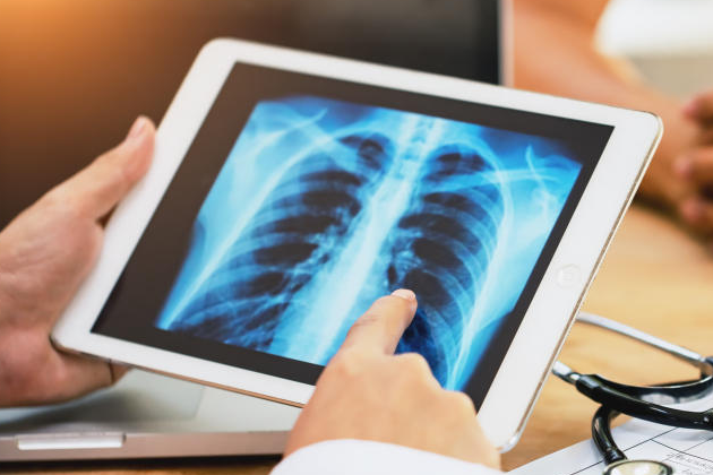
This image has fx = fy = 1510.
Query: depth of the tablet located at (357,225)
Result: Approximately 68 cm
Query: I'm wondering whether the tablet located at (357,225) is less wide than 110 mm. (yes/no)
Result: No
